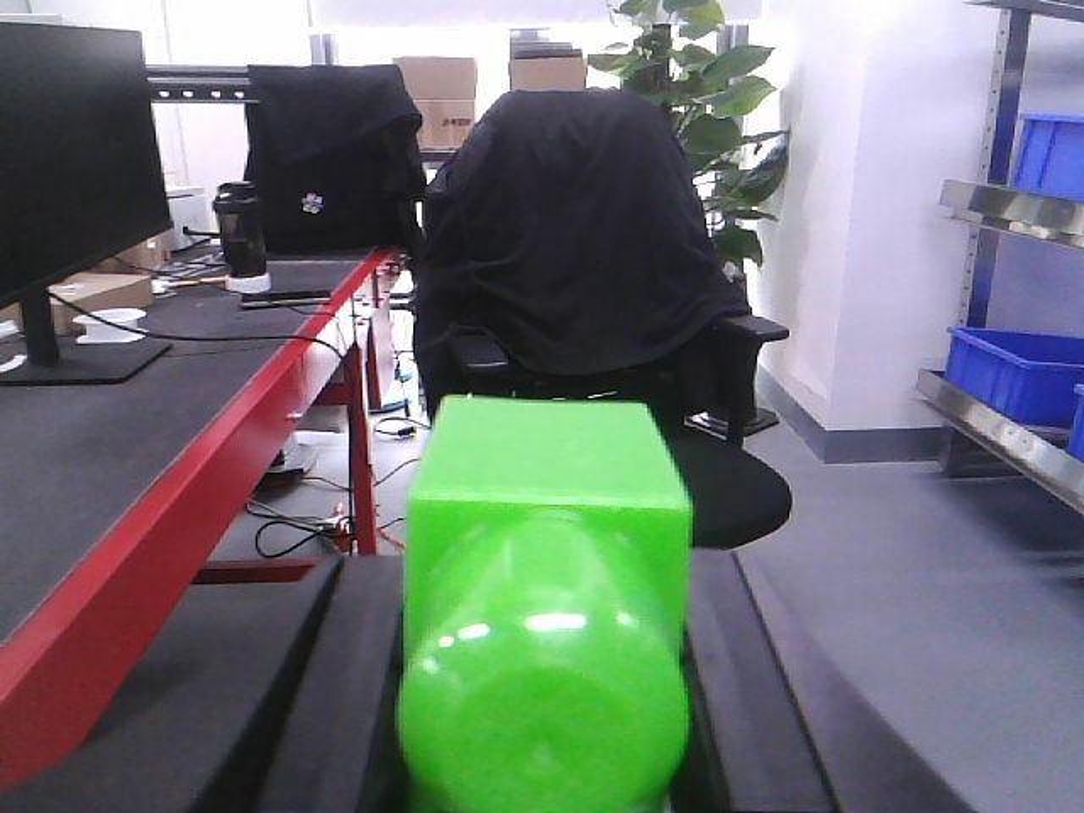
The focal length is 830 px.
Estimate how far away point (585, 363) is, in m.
1.668
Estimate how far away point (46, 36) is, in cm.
111.3
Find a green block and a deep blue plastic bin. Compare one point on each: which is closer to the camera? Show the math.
Green block: pixel (544, 702), depth: about 7.7 cm
Deep blue plastic bin: pixel (1052, 139), depth: about 174.7 cm
Depths: 7.7 < 174.7
Closer to the camera: green block
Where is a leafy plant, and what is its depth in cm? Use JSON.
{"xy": [705, 88], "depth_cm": 266.4}
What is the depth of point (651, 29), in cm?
268.6
